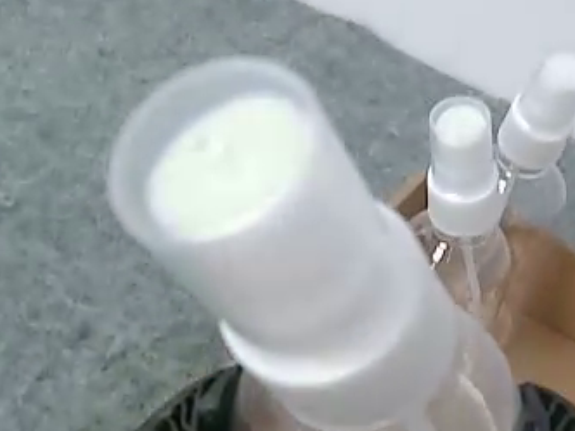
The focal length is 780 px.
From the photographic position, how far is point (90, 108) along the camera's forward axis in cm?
51.2

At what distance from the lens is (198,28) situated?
58.0cm

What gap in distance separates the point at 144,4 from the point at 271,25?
0.300ft

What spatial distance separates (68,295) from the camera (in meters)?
0.405

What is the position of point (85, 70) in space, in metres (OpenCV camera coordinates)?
(-0.131, -0.095, 0.538)

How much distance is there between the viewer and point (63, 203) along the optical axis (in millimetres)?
451

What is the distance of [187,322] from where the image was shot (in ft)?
1.295

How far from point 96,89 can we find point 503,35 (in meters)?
0.280

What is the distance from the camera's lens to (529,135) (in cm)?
29.7

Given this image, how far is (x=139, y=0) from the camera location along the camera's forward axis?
1.954 ft

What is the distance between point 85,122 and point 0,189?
7.1 centimetres

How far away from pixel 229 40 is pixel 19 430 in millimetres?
328

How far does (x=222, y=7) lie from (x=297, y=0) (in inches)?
2.34

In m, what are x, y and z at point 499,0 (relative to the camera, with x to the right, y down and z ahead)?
(0.147, -0.149, 0.532)

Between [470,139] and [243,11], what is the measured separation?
0.370 meters

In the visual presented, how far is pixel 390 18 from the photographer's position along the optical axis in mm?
606

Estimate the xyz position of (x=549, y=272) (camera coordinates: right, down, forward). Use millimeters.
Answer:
(127, 28, 368)

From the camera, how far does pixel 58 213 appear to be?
1.463ft
